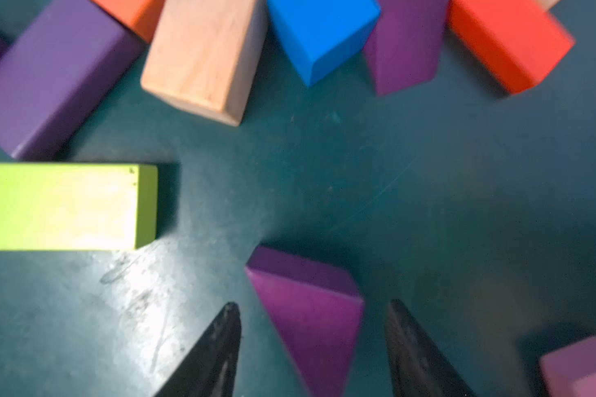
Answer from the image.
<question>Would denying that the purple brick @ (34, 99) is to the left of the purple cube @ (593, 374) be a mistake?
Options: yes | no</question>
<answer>yes</answer>
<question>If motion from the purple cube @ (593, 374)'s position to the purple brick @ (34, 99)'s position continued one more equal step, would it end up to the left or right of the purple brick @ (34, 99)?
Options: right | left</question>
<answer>left</answer>
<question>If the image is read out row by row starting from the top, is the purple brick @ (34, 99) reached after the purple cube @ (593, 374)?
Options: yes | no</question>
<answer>no</answer>
